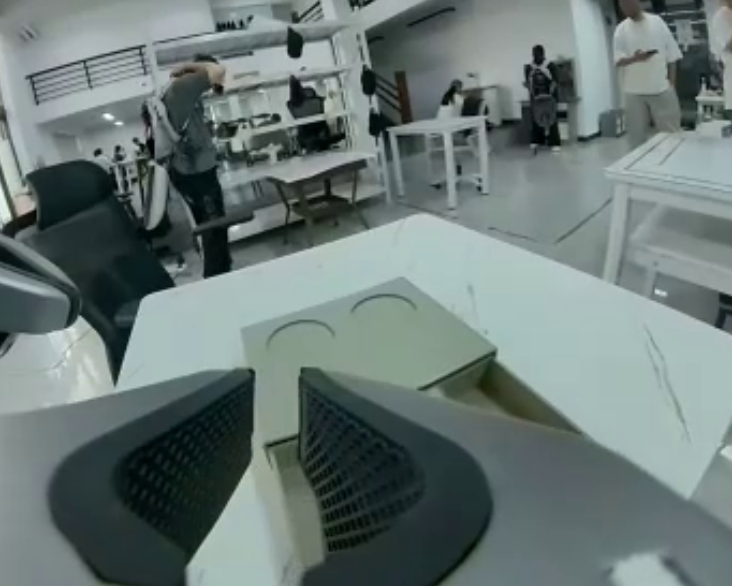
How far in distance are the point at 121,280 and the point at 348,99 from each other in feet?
9.893

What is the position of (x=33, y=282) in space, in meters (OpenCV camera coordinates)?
(-0.157, 0.005, 0.106)

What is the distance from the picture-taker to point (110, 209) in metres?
0.870

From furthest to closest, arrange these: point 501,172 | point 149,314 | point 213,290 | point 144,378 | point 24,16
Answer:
point 501,172 → point 24,16 → point 213,290 → point 149,314 → point 144,378

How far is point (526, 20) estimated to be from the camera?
13.216ft

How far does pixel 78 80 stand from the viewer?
160.69 inches

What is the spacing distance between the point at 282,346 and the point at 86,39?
8.279 metres

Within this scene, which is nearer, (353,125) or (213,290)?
(213,290)

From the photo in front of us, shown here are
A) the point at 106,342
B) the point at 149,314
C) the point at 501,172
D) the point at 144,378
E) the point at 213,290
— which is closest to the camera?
the point at 144,378

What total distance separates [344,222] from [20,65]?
7.973 metres

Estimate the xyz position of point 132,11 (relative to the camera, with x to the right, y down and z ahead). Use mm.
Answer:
(-4610, -5754, 3863)

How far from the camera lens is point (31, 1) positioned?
1.067 m

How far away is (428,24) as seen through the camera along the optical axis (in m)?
4.822

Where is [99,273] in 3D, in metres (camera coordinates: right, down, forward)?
(-0.793, -0.020, 0.773)

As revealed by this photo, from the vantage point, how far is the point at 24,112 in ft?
12.028

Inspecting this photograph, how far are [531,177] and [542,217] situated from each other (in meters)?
1.211

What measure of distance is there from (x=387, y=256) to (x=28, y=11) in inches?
147.39

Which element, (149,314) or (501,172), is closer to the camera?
(149,314)

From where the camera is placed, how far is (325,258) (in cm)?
67.8

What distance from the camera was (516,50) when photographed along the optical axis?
4411 mm

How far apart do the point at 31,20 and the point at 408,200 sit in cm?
424.8

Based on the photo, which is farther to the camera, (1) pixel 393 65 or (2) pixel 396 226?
(1) pixel 393 65

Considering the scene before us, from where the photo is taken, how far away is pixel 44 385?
4.492ft
